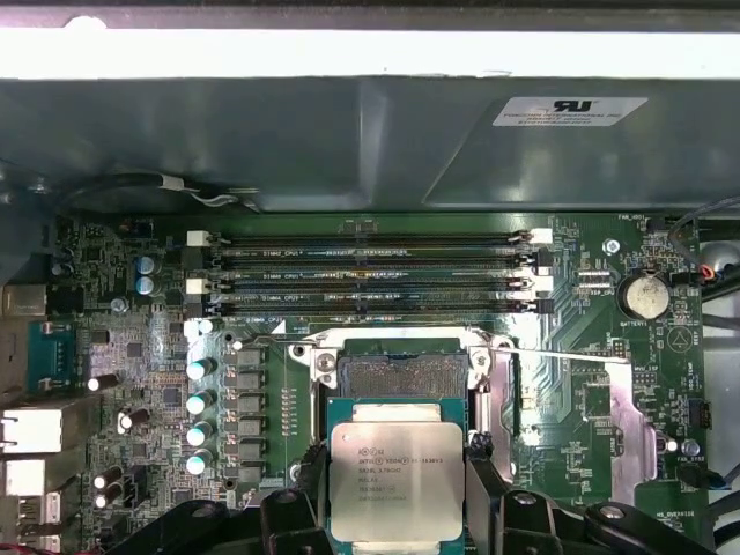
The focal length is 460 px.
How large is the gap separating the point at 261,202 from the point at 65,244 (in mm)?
95

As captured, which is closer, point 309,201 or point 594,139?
point 594,139

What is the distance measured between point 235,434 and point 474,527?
119mm

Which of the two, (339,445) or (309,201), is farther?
(309,201)

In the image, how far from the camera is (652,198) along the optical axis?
195mm

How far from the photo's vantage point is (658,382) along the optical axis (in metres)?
0.214

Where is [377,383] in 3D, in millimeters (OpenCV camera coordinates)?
(4, 45, 207)

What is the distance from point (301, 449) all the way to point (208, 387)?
1.99 inches

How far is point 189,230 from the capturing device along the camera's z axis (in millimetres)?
211

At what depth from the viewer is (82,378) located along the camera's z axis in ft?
0.681

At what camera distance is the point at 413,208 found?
0.210 metres

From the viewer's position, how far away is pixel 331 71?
0.204 feet

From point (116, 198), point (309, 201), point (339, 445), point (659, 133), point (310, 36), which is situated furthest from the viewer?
point (309, 201)

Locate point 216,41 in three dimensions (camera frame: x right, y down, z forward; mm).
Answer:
(-21, -33, 62)

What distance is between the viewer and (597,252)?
0.215 m

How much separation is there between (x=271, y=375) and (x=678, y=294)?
196 millimetres

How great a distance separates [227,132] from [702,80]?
10.2 centimetres

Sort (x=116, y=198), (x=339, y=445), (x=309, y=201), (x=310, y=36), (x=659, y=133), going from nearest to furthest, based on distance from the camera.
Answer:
(x=310, y=36) < (x=659, y=133) < (x=339, y=445) < (x=116, y=198) < (x=309, y=201)

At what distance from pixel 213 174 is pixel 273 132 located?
5.2cm

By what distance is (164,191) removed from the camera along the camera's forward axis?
6.80 inches

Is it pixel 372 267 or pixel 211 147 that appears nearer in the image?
pixel 211 147

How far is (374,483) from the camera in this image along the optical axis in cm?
14.6

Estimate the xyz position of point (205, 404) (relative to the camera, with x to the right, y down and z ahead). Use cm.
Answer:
(-7.2, 5.3, 20.1)
